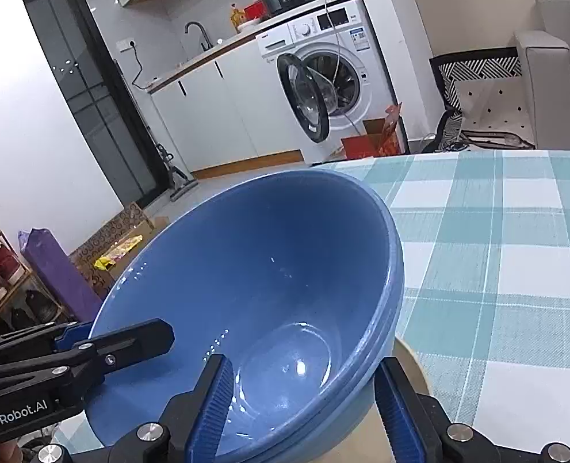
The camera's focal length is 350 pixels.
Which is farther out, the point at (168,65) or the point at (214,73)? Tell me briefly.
The point at (168,65) is more distant.

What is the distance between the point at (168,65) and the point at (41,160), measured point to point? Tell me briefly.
About 1.61 m.

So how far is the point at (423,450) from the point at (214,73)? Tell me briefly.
Roughly 2.36 m in a straight line.

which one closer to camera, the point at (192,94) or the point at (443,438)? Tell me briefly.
That's the point at (443,438).

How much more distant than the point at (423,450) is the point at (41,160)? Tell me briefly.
The gap is 1.33 m.

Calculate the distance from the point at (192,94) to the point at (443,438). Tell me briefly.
I get 2.57 m.

